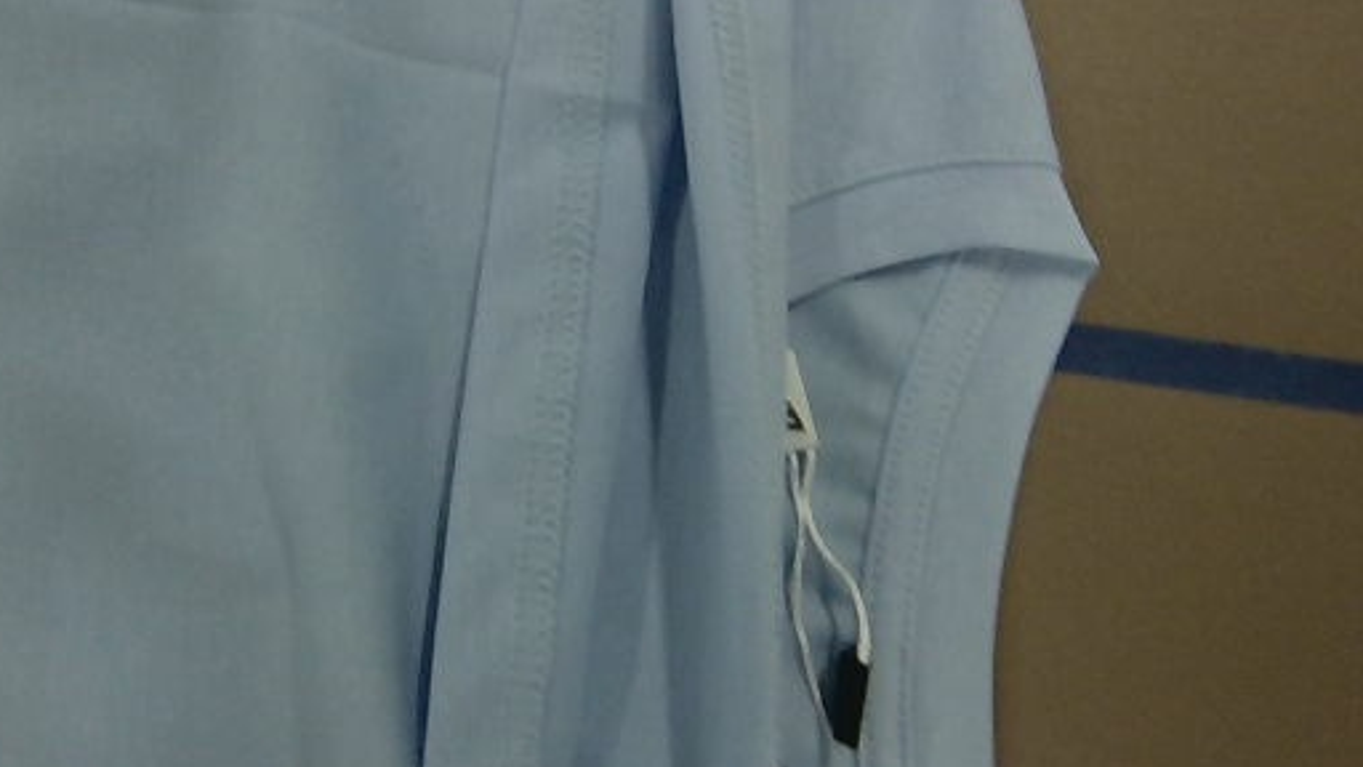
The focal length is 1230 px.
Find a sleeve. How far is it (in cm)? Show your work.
Pixel: (938, 249)
Edges: (789, 268), (1092, 268)
Apparent size = 1092 − 789 = 303 px
Actual size ≈ 5.7 cm
Depth = focal length × actual size ÷ apparent size = 1230 × 5.7 ÷ 303 = 23.1 cm
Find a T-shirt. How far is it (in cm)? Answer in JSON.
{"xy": [323, 94], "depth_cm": 23.9}
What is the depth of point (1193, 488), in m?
0.227
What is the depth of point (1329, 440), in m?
0.228
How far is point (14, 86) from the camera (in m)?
0.239
